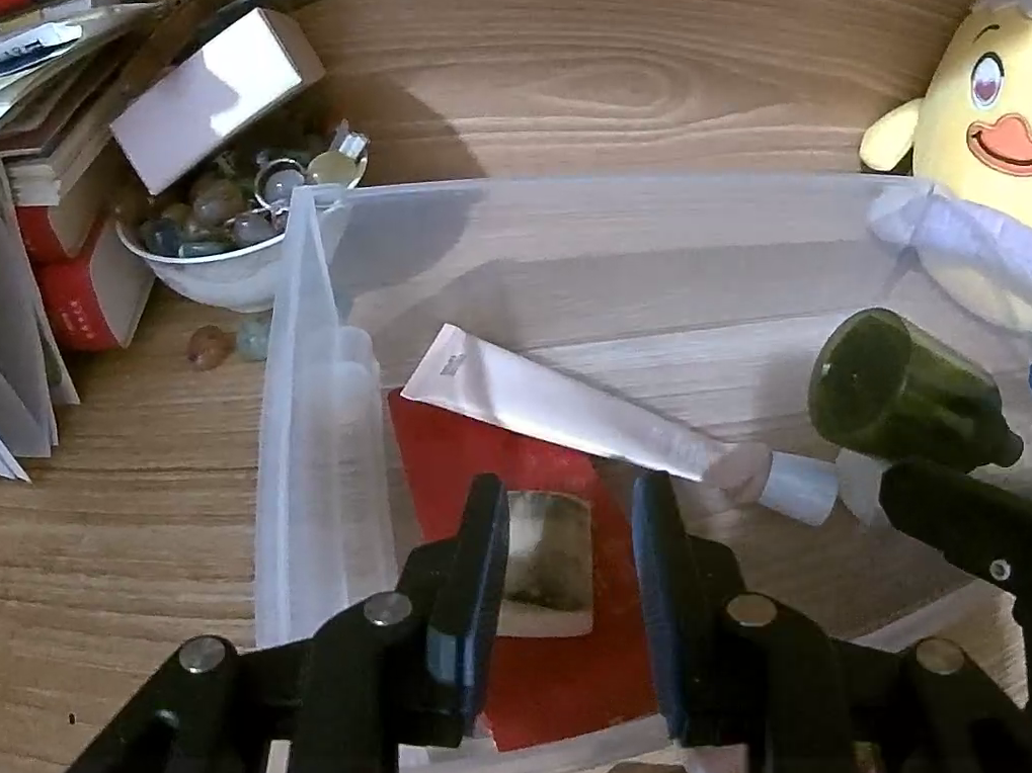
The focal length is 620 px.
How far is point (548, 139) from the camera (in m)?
0.303
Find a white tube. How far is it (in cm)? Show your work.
Location: (472, 377)
Endpoints: (422, 359), (836, 491)
Apparent size = √((836 − 422)² + (491 − 359)²) = 435 px
True size ≈ 14.4 cm
Depth = focal length × true size / apparent size = 620 × 14.4 / 435 = 20.5 cm
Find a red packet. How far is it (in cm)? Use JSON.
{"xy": [584, 683], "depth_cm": 12.7}
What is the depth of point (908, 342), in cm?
15.5
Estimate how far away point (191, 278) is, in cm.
19.3
